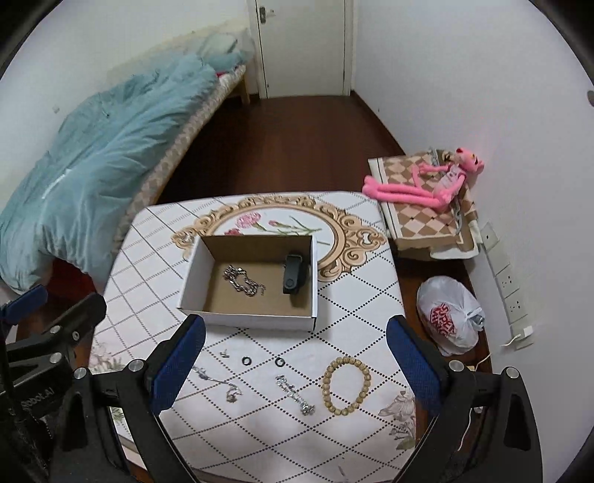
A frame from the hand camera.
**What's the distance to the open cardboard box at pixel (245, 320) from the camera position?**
10.7 inches

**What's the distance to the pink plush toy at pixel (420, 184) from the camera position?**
30.8 inches

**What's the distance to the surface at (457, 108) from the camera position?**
23.5 inches

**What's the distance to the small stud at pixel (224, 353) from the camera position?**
11.7 inches

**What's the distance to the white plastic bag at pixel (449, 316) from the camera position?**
21.3 inches

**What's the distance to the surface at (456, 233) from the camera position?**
26.1 inches

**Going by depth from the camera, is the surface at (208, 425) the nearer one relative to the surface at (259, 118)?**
Yes

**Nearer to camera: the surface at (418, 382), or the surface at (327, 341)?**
The surface at (418, 382)

